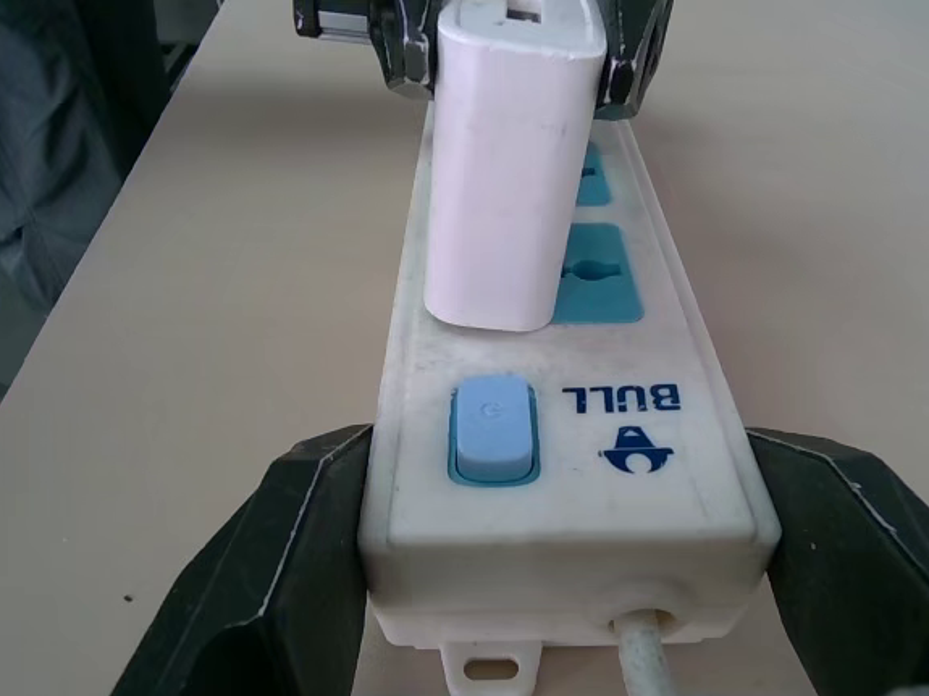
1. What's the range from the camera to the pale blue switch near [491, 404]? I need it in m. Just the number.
0.090
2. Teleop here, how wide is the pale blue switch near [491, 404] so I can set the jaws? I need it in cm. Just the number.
1.1
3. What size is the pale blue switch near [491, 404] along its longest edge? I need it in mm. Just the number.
16
